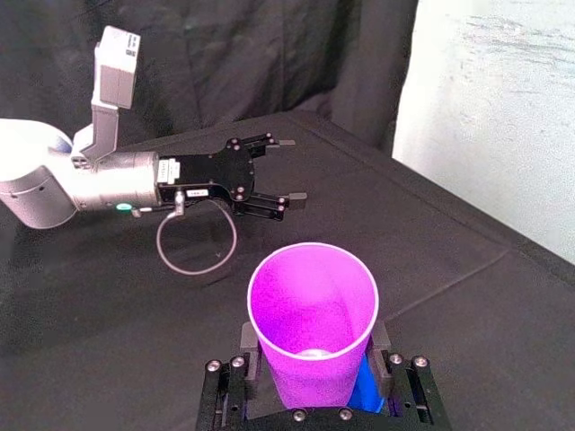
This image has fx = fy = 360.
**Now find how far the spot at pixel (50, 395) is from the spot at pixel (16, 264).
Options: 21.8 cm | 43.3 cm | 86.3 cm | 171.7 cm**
21.8 cm

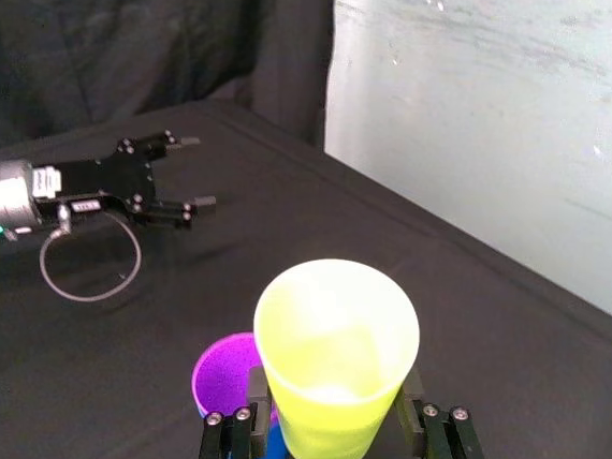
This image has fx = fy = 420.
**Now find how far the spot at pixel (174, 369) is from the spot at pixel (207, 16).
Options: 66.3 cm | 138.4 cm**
66.3 cm

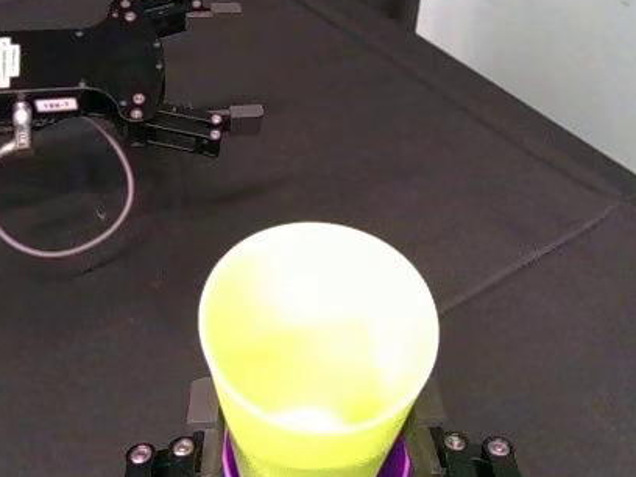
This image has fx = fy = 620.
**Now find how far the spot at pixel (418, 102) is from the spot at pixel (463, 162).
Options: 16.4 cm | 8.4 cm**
8.4 cm

